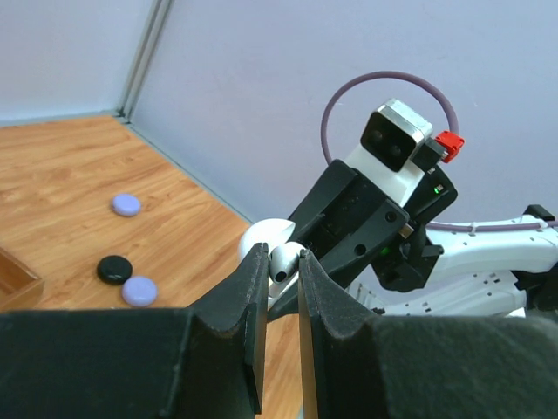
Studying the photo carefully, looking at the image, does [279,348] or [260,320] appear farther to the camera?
[279,348]

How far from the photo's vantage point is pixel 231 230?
2.468ft

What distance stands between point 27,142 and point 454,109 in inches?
31.91

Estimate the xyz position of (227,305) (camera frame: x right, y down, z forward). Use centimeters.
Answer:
(-1.4, 2.3, 8.3)

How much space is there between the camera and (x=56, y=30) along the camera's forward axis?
2.023 ft

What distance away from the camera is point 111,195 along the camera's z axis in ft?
2.07

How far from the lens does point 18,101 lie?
25.31 inches

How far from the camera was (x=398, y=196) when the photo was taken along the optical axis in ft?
0.88

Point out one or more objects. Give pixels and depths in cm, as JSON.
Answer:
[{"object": "black puck", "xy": [114, 268], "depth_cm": 49.7}, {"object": "lilac puck", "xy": [126, 205], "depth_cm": 60.8}, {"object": "white stemmed earbud", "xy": [285, 260], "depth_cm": 13.5}]

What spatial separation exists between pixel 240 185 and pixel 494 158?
577mm

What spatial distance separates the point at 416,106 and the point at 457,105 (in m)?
0.08

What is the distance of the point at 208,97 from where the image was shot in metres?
0.83

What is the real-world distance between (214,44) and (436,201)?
26.20 inches

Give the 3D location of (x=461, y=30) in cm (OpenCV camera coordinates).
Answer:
(32.5, -33.3, 61.7)

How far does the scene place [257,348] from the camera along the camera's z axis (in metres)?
0.08

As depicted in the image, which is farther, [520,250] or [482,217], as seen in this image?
[482,217]

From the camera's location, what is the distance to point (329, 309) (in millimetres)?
81

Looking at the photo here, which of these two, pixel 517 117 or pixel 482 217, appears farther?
pixel 482 217
